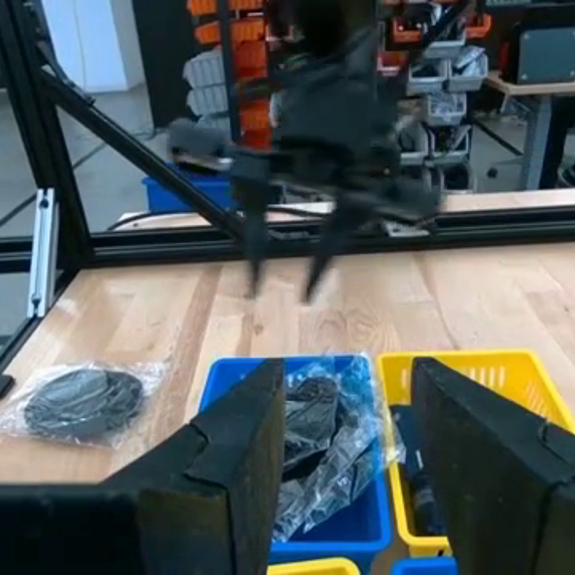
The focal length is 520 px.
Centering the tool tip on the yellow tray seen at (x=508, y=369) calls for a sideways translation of 14 cm to the right.
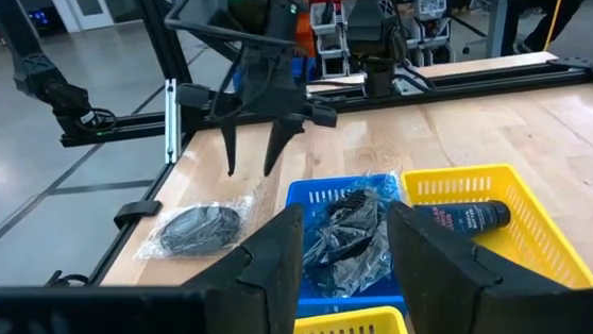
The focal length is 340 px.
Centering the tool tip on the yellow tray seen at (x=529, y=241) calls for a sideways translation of 19 cm to the right.
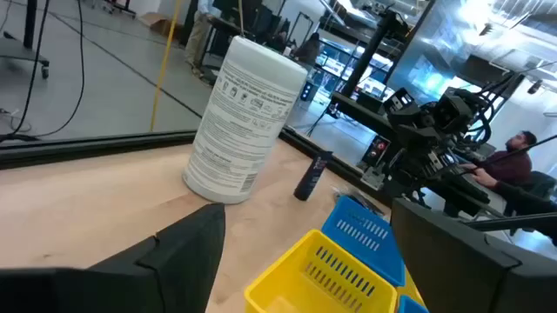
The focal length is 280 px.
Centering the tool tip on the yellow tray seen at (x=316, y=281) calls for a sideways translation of 3 cm to the right.
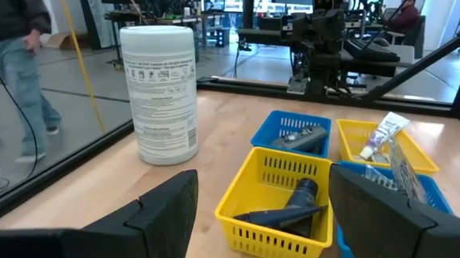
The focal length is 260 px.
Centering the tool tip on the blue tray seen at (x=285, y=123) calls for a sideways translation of 8 cm to the right.
